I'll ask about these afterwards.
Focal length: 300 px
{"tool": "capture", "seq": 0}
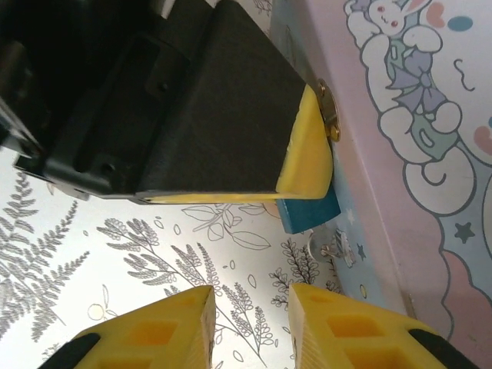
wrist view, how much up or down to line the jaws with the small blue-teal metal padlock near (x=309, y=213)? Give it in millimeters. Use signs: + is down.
-14

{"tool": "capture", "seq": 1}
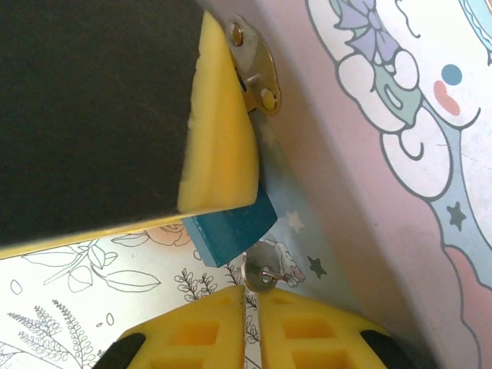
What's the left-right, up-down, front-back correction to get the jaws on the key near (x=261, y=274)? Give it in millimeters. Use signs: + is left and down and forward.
[-3, -11, -2]

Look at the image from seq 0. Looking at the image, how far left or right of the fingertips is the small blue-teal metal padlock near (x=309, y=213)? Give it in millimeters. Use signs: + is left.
-22

